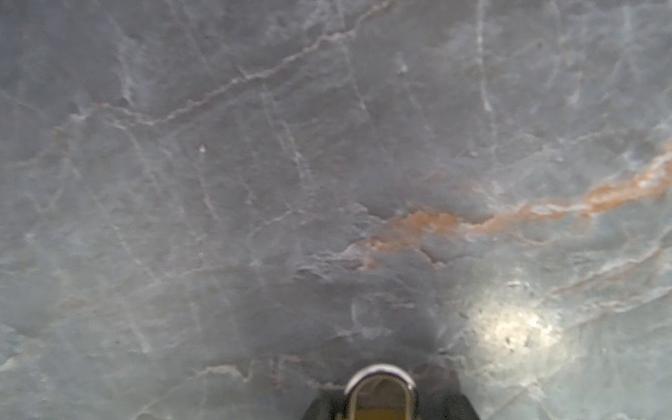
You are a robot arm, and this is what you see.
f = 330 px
What's the camera's distance to the bench at pixel <210, 143>?
Answer: about 8.5 centimeters
Check: pixel <35, 136> nearer than 5.2 centimeters to camera? Write 1 for yes and 0 for no.
Answer: 0
What's the difference between how far pixel <447, 350> is and how far pixel <605, 7> is from the camera?
Answer: about 2.1 centimeters
depth of pixel <584, 369>
Answer: about 8.2 centimeters
